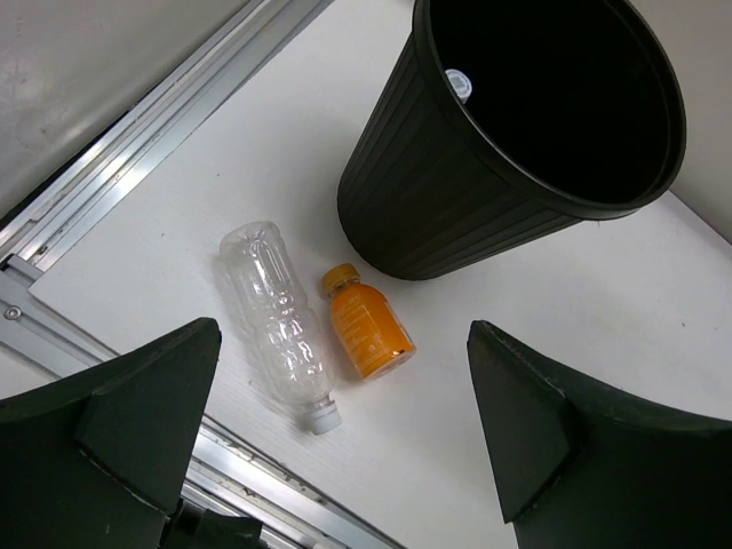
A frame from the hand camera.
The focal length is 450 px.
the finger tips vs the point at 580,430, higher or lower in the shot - Higher.
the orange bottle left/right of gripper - Right.
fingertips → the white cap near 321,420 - 11.5in.
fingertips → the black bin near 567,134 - 15.3in.
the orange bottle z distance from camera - 16.9in.
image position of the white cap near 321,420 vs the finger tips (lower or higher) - Lower.
